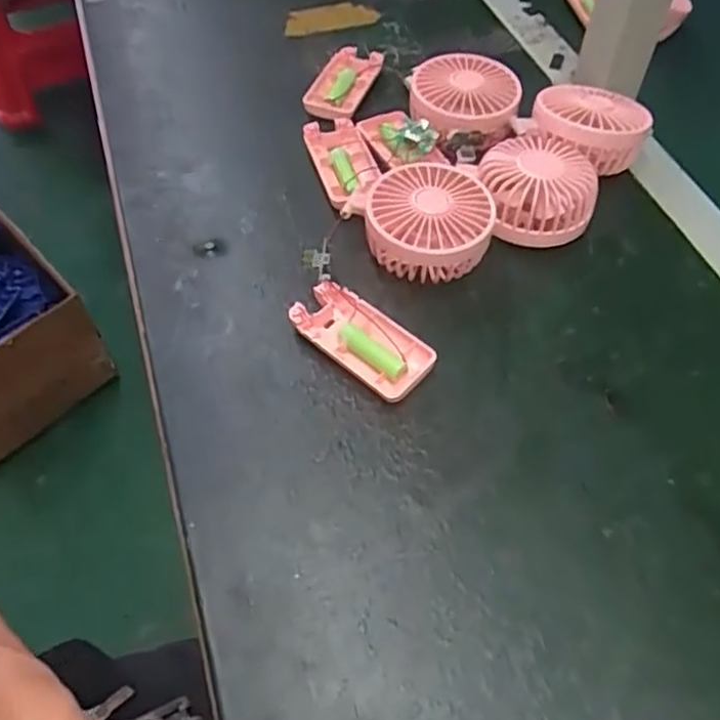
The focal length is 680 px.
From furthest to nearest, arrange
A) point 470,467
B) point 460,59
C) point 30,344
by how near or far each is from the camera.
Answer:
1. point 30,344
2. point 460,59
3. point 470,467

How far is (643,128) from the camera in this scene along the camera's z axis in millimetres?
510

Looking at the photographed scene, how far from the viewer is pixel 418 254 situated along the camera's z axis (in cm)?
45.0

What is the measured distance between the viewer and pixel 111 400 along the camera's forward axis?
1.259 metres

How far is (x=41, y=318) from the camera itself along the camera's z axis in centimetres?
105.5

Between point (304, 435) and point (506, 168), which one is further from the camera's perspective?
point (506, 168)

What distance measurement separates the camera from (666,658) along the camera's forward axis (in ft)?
1.132

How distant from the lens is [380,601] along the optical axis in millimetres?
359

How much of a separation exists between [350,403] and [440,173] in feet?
0.606

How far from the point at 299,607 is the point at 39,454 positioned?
3.238 feet

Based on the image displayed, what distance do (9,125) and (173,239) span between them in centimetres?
142.9

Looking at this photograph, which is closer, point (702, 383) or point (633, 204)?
point (702, 383)

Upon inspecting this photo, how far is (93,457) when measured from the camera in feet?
3.894

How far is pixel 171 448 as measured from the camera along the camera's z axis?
1.318 ft

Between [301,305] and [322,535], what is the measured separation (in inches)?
5.92

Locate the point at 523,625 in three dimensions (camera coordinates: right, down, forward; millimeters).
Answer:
(83, 134, 352)

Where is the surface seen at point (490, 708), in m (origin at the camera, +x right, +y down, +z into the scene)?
(0.062, 0.166, 0.331)

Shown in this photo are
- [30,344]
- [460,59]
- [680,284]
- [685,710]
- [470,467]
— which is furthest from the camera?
[30,344]

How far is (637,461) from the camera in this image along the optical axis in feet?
1.319

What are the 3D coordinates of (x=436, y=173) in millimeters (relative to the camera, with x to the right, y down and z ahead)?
(55, -135, 488)

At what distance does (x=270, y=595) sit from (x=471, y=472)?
13.0 centimetres

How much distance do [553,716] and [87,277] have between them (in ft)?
5.204
